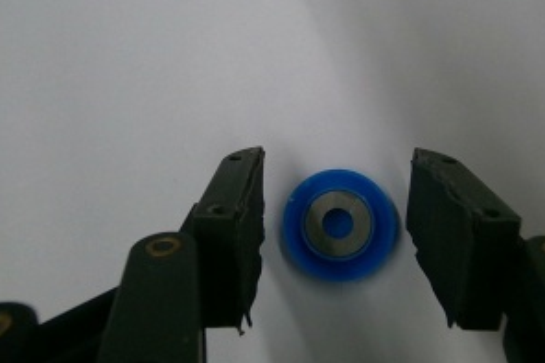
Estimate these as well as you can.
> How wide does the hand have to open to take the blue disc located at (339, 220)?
0.030 m
